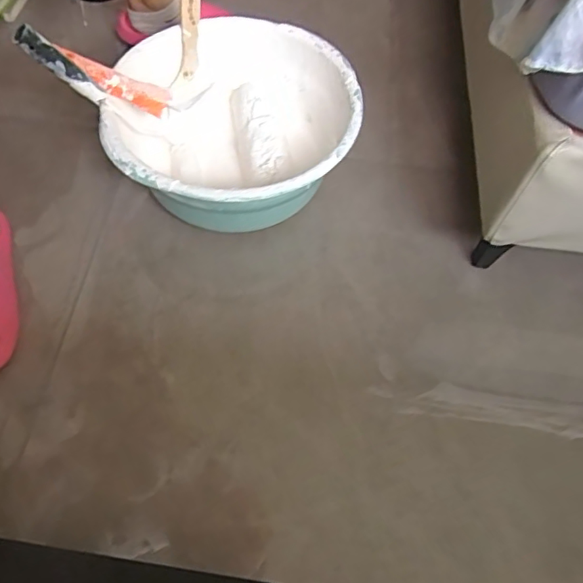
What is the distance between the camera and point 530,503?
0.59 metres

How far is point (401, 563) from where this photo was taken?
54.2 centimetres

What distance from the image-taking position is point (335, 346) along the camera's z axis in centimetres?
66.8

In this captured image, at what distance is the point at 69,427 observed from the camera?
24.31 inches

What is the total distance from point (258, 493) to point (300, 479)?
0.05 meters

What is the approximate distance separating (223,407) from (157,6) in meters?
0.66

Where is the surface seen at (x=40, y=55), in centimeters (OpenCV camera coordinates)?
(-28.1, -26.5, 57.6)

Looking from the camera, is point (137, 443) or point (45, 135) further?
point (45, 135)

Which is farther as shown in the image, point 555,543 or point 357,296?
point 357,296

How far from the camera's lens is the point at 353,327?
67.9cm

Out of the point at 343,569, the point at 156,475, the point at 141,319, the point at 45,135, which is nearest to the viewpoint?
the point at 343,569

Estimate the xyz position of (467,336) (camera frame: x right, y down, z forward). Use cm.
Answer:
(24.2, 6.2, 72.8)

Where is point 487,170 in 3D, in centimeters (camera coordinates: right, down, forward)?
(24.3, -15.0, 66.0)

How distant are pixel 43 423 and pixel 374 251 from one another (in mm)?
496

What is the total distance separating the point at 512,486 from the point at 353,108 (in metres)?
0.51

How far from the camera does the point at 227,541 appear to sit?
1.818 feet

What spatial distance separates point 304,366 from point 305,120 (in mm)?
420

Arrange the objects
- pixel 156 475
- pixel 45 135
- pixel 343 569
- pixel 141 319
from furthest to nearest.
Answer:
pixel 45 135 → pixel 141 319 → pixel 156 475 → pixel 343 569

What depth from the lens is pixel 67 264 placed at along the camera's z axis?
2.358 feet

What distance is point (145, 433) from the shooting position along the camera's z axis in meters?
0.62

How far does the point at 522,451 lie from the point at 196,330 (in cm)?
42.4

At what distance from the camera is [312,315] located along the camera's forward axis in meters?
0.69

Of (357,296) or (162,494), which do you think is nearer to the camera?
(162,494)
